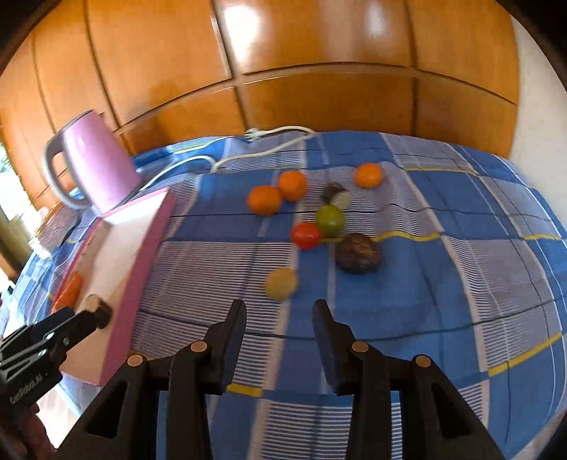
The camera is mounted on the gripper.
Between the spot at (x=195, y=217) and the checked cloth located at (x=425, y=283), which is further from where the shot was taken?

spot at (x=195, y=217)

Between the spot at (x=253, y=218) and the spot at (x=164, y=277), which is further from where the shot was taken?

spot at (x=253, y=218)

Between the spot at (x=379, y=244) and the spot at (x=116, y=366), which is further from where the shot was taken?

spot at (x=379, y=244)

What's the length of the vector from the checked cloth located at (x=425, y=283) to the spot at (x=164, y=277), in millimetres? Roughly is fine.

268

